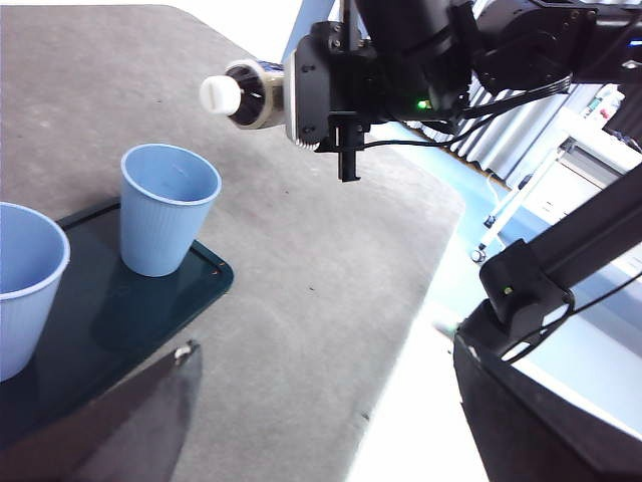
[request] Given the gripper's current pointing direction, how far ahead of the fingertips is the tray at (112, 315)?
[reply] approx. 25 cm
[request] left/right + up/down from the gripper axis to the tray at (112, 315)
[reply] left by 19 cm; down by 13 cm
